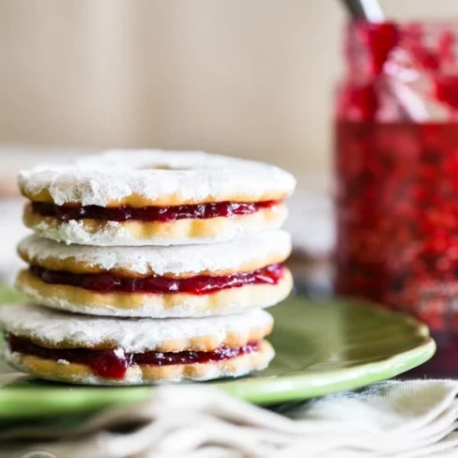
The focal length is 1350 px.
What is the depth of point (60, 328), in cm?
31.4
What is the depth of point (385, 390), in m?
0.32
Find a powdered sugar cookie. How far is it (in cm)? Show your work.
Position in the image: (158, 277)
Edge pixels: (17, 281), (289, 275)
Size in pixels = sqrt((289 - 17)^2 + (281 - 275)^2) = 272 px
Real size: about 6.4 cm
Distance = focal length * real size / size in pixels = 1350 * 6.4 / 272 = 31.8 cm
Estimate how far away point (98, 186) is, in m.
0.31
